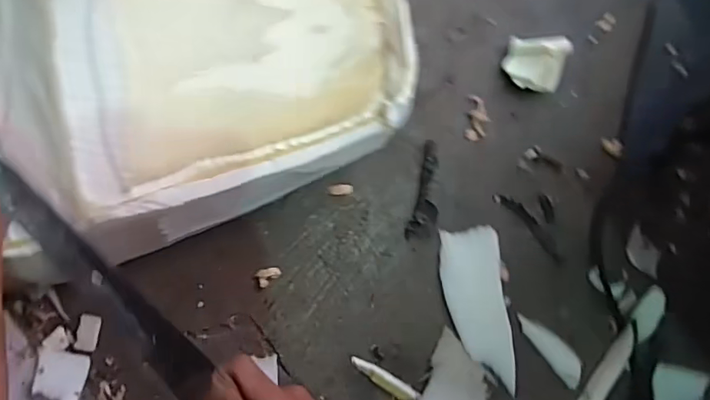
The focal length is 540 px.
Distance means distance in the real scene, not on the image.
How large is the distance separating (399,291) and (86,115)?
1.133ft

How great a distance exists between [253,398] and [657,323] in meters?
0.478

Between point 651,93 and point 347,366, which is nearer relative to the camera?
point 347,366

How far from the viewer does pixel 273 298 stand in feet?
1.785

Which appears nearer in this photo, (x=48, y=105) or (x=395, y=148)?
(x=48, y=105)

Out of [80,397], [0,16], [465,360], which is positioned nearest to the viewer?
[0,16]

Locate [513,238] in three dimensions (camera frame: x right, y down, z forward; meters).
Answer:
(0.168, 0.041, 0.584)

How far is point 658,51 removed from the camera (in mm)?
625

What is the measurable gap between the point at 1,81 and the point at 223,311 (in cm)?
28.4

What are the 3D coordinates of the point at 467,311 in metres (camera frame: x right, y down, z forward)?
(0.119, 0.119, 0.576)

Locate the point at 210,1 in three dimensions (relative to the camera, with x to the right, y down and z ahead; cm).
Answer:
(-11.9, -16.1, 43.6)

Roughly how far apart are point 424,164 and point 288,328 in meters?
0.222

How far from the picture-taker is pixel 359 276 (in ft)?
1.843

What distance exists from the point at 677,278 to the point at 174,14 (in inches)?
23.25

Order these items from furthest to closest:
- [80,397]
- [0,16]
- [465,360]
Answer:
[465,360]
[80,397]
[0,16]

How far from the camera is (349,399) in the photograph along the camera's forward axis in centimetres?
56.1

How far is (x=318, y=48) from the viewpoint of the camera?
453mm

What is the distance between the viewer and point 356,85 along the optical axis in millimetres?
465

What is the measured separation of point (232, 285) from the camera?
0.538 meters

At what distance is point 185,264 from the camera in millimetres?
525

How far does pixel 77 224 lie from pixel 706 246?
67.2 cm

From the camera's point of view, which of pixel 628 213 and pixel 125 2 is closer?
pixel 125 2

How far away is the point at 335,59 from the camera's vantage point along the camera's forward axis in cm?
45.7
